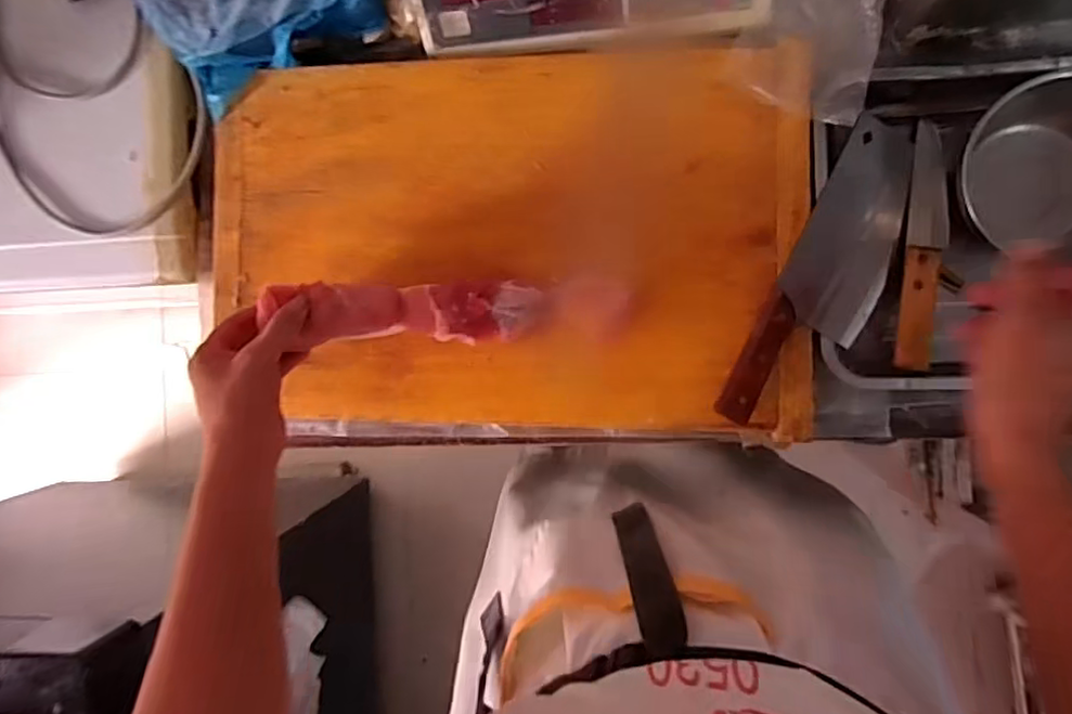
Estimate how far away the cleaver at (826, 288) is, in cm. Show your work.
Edges: (893, 124), (743, 424)
Physical span ≈ 29.9 cm
Apparent span = √((893 − 743)² + (424 − 124)²) = 335 px
Focal length ≈ 650 px
Distance = focal length × physical span / apparent span = 650 × 29.9 / 335 = 58.0 cm
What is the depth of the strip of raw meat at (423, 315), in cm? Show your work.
Edges: (255, 318), (630, 306)
Physical span ≈ 34.6 cm
Apparent span = √((630 − 255)² + (318 − 306)²) = 375 px
Distance = focal length × physical span / apparent span = 650 × 34.6 / 375 = 60.0 cm
